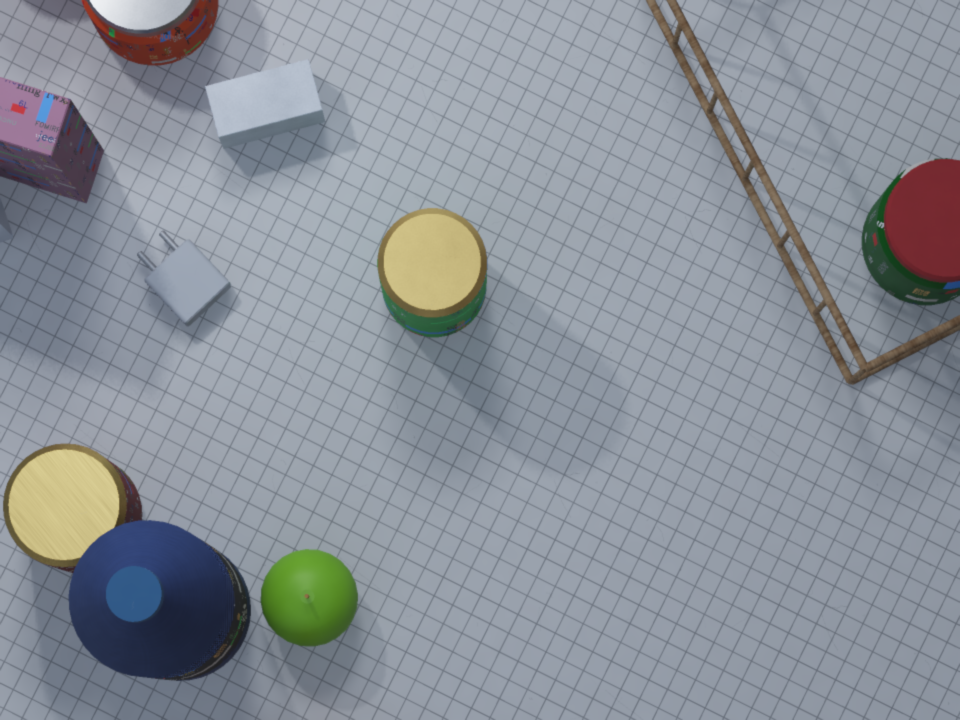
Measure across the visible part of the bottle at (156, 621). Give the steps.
Real size ~ 8.6 cm
Edges: (150, 677), (169, 523)
Apparent size = sqrt((169 - 150)**2 + (677 - 523)**2) = 155 px
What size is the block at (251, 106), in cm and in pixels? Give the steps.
Real size ~ 6.6 cm
Edges: (213, 117), (316, 90)
Apparent size = sqrt((316 - 213)**2 + (117 - 90)**2) = 106 px
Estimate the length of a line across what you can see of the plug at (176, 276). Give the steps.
Real size ~ 3.9 cm
Edges: (157, 295), (202, 253)
Apparent size = sqrt((202 - 157)**2 + (295 - 253)**2) = 62 px
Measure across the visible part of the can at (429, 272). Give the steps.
Real size ~ 6.5 cm
Edges: (378, 272), (486, 272)
Apparent size = 486 - 378 = 108 px
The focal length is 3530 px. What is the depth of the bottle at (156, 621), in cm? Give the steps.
Distance from the camera = focal length * real size / apparent size = 3530 * 8.6 / 155 = 195.9 cm
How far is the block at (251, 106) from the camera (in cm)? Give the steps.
Distance from the camera = focal length * real size / apparent size = 3530 * 6.6 / 106 = 219.8 cm
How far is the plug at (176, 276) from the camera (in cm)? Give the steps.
Distance from the camera = focal length * real size / apparent size = 3530 * 3.9 / 62 = 222.0 cm
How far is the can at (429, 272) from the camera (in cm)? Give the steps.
Distance from the camera = focal length * real size / apparent size = 3530 * 6.5 / 108 = 212.5 cm
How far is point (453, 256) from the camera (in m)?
2.11
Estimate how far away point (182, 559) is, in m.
1.95
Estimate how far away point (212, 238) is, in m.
2.23
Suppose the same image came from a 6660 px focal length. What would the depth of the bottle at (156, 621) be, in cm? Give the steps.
Distance from the camera = focal length * real size / apparent size = 6660 * 8.6 / 155 = 369.5 cm
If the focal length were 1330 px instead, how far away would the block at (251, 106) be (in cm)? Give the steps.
Distance from the camera = focal length * real size / apparent size = 1330 * 6.6 / 106 = 82.8 cm
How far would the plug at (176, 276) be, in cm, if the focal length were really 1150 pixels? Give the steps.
Distance from the camera = focal length * real size / apparent size = 1150 * 3.9 / 62 = 72.3 cm
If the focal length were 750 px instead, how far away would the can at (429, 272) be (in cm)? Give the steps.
Distance from the camera = focal length * real size / apparent size = 750 * 6.5 / 108 = 45.1 cm
